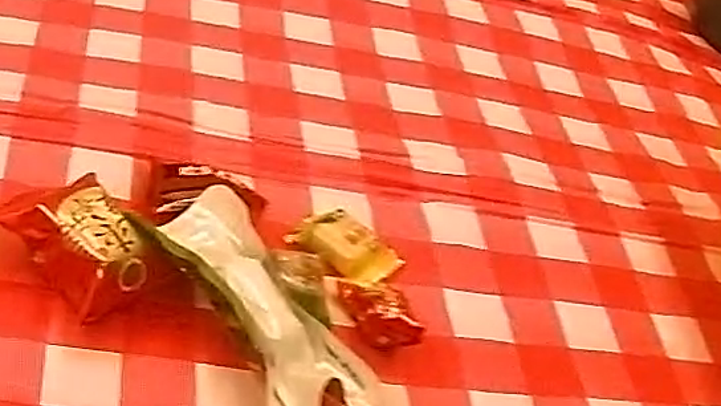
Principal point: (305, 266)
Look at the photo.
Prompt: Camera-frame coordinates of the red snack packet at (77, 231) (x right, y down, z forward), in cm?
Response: (-6.9, 0.8, 35.8)

